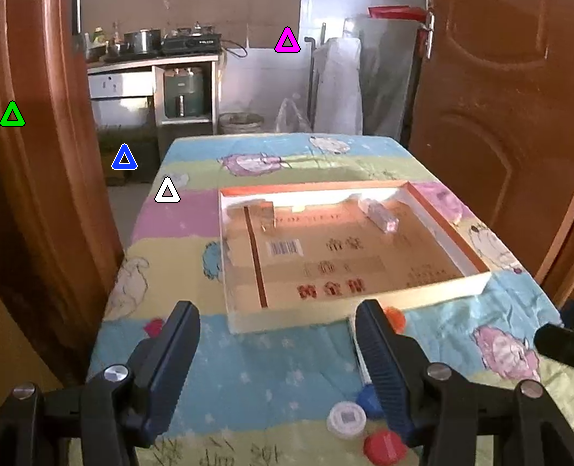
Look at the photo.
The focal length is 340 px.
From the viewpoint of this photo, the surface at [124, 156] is 1774 mm away.
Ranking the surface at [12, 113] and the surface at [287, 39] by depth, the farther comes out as the surface at [287, 39].
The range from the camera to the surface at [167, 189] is 521 mm.
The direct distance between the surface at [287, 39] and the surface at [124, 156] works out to 1292 mm.
